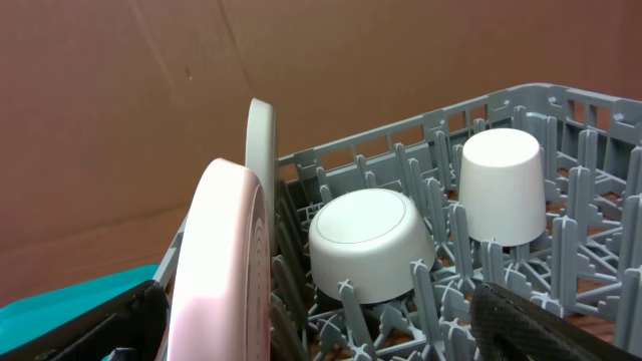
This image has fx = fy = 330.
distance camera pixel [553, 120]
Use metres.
Around 0.399 m
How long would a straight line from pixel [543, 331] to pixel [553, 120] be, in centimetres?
Around 42.6 cm
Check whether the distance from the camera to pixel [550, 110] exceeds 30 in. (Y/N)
N
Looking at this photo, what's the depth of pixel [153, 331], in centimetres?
Around 8.8 cm
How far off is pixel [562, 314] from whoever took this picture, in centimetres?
Around 24.2 cm
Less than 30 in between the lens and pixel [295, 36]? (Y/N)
Y
